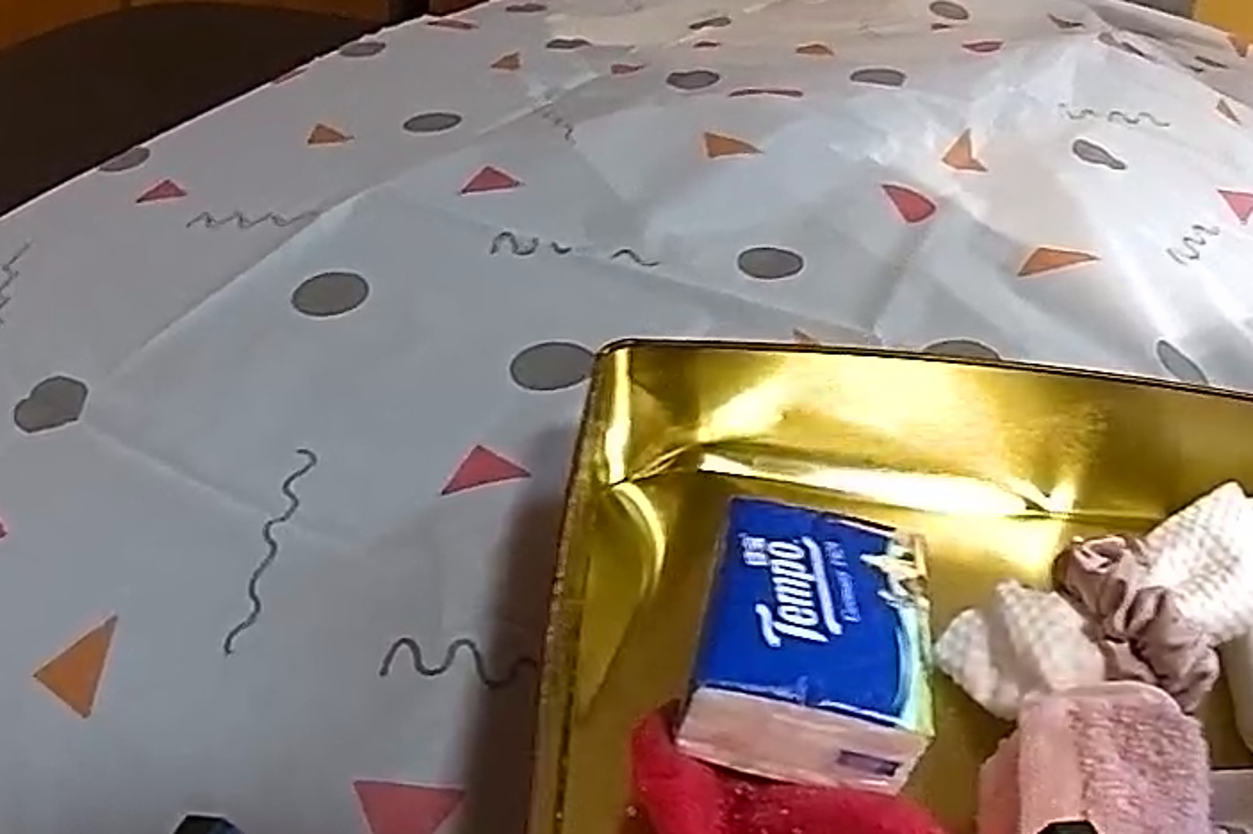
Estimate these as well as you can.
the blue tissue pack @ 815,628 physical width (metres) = 0.051
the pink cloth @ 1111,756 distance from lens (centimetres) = 21.3
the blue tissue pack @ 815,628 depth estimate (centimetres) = 24.0
